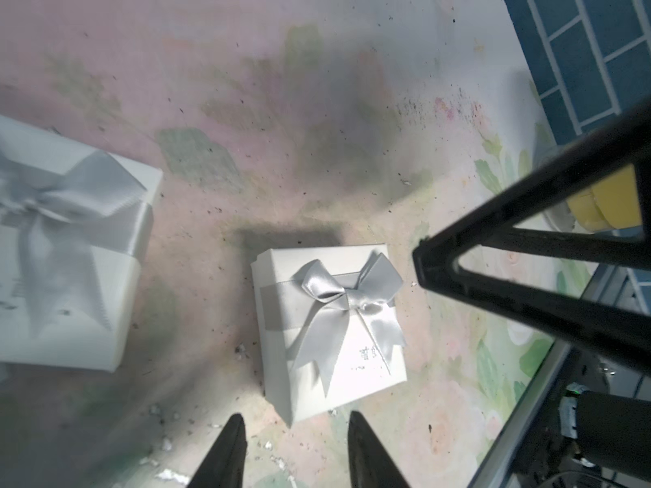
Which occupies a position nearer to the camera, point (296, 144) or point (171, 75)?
point (171, 75)

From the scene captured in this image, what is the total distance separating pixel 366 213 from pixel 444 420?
6.24 inches

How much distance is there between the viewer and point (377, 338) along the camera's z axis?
14.0 centimetres

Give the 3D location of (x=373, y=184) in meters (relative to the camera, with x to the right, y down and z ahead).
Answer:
(0.034, -0.041, 0.212)

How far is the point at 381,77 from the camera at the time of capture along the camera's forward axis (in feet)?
0.788

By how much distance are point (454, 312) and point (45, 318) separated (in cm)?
25.5

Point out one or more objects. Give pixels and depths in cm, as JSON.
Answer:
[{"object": "glossy satin ribbon bow", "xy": [346, 291], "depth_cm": 13.2}]

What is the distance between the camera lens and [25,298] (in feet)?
0.223

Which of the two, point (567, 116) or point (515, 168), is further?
point (567, 116)

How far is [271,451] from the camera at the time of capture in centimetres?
13.5

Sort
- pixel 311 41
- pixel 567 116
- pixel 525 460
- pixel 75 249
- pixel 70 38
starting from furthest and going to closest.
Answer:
pixel 567 116 → pixel 525 460 → pixel 311 41 → pixel 70 38 → pixel 75 249

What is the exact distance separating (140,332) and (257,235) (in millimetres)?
72

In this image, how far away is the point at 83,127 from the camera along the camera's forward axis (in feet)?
0.380

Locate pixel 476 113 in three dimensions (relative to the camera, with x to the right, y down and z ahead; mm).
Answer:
(158, -129, 321)

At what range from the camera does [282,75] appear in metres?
0.184

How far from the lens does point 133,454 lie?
4.02 inches

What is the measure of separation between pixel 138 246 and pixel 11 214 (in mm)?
35

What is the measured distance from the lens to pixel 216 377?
127mm
